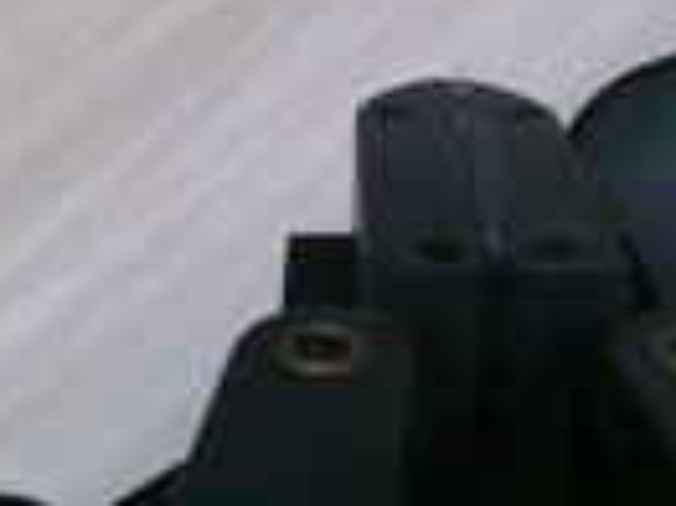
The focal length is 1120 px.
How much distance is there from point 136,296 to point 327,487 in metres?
0.137

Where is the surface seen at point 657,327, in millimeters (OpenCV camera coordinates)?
(23, 5, 79)

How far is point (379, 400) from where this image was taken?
72 millimetres

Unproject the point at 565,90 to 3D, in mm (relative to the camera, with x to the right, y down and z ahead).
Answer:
(42, -30, 203)

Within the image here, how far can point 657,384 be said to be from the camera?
0.074 m

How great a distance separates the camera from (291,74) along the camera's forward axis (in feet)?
0.684

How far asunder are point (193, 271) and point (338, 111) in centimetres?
3.9

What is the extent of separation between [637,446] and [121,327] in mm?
136

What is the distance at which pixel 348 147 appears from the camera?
0.203 metres

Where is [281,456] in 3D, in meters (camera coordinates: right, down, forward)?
(-0.003, 0.012, 0.067)

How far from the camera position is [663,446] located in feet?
0.225

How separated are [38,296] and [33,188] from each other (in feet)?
0.068

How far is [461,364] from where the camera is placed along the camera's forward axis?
0.284ft

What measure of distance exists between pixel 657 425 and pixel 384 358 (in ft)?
0.060

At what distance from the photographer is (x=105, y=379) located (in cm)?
19.3

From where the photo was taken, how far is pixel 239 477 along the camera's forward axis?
0.065 meters

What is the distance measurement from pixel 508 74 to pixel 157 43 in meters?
0.067

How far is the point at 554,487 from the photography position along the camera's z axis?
0.089 m
